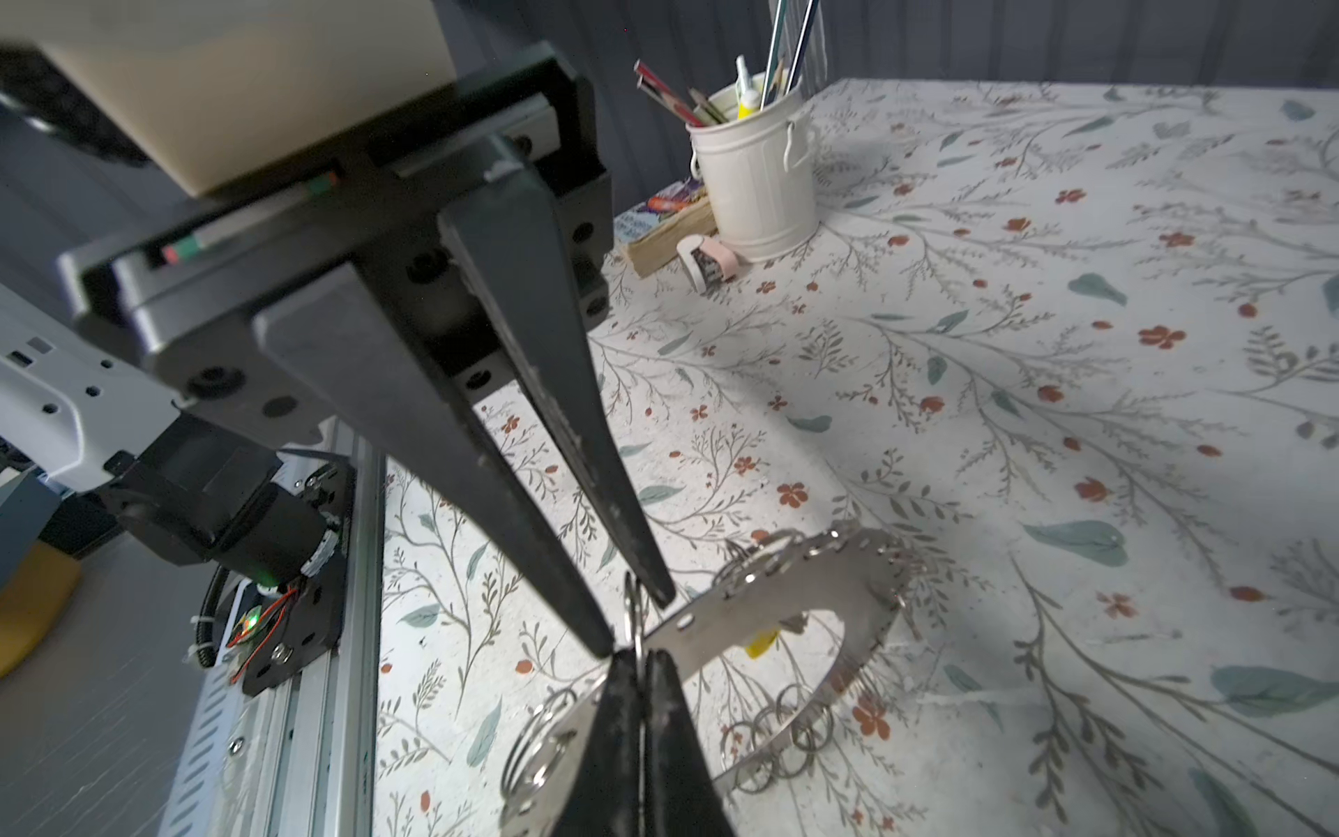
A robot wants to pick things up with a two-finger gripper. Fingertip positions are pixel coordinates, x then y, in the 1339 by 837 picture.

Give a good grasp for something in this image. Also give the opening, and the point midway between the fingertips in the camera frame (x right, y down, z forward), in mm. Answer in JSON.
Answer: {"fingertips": [[793, 640], [855, 743]], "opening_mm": 38, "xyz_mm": [68, 100, 178]}

